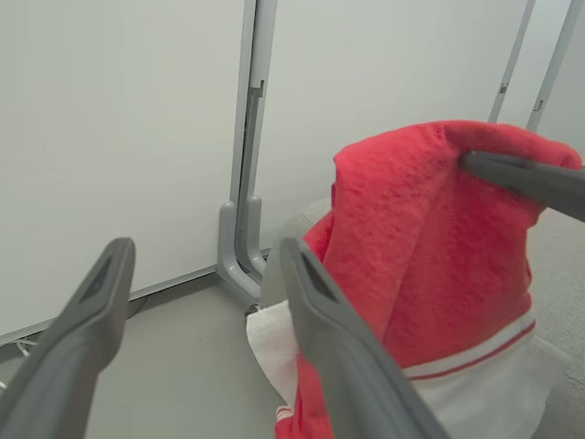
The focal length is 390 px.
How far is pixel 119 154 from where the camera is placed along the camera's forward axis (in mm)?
642

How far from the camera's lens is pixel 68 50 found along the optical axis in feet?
1.715

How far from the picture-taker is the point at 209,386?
2.302 feet

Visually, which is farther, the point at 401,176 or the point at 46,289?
the point at 46,289

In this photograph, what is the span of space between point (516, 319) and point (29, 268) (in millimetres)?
689

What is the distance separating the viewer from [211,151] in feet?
2.567

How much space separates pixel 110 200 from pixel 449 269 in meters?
0.615

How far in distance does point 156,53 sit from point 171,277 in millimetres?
472

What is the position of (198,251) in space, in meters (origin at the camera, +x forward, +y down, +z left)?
(0.868, 0.073, 0.217)

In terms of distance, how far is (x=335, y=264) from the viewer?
189mm

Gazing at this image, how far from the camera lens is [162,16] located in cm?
60.4

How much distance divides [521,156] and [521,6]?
1502 millimetres

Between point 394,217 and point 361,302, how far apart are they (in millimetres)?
43

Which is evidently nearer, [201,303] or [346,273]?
[346,273]

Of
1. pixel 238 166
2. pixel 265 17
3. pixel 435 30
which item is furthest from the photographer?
pixel 435 30

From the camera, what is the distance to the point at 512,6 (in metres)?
1.344

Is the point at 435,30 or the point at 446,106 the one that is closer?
the point at 435,30

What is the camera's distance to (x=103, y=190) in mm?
647

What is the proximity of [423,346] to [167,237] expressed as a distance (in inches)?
25.93

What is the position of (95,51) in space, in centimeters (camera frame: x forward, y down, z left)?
(55.1, -26.3, 30.2)

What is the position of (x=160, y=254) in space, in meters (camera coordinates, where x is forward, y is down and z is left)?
(0.794, 0.076, 0.283)

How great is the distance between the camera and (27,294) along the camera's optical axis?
0.617 metres

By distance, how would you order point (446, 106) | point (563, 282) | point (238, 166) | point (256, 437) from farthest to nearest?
point (446, 106)
point (238, 166)
point (256, 437)
point (563, 282)
